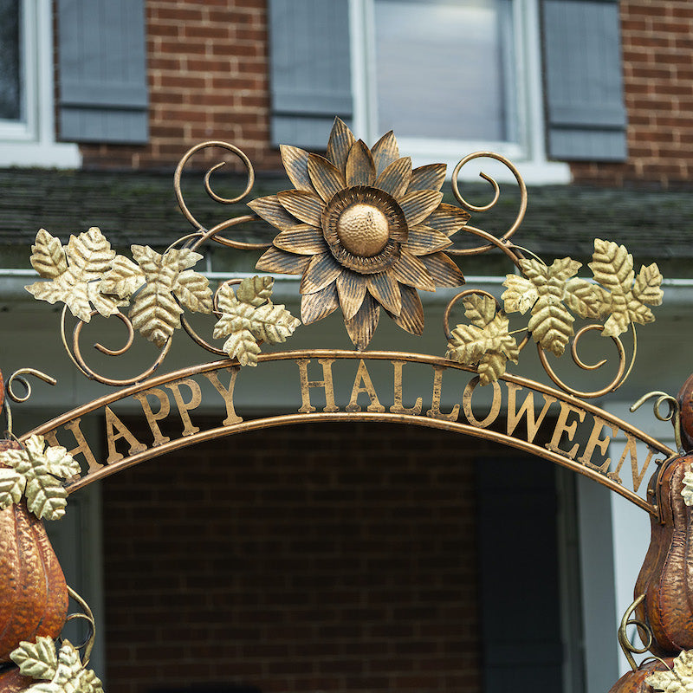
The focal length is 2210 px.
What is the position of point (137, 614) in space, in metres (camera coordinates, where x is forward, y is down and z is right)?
(11.39, 1.38, -1.08)

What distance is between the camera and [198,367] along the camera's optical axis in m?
5.37

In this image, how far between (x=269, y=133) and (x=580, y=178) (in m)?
1.66

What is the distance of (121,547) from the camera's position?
11445mm

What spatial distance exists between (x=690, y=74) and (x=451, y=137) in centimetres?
137

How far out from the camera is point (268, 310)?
5.45 meters

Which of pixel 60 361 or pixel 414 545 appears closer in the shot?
pixel 60 361

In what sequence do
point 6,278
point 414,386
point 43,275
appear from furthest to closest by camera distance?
point 414,386, point 6,278, point 43,275

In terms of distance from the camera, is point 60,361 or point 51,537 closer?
point 60,361

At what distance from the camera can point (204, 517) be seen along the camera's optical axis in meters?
11.6

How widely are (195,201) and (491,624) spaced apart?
3.79m

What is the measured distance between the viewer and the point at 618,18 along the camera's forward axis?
1160 centimetres

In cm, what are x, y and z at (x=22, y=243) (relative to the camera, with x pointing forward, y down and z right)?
(676, -31, -99)

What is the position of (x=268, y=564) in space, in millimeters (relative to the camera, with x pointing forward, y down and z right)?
(11672, 1148, -413)

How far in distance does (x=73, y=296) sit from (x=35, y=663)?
89 cm

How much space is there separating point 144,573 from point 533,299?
6.04 meters

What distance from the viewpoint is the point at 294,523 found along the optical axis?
11797mm

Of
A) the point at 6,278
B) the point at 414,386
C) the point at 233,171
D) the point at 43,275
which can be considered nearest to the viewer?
the point at 43,275

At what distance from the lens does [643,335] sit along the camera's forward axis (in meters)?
8.22

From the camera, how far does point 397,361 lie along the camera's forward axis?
5.70 meters

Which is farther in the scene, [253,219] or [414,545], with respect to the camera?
[414,545]

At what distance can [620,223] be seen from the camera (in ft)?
30.0

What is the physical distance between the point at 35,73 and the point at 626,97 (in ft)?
10.3
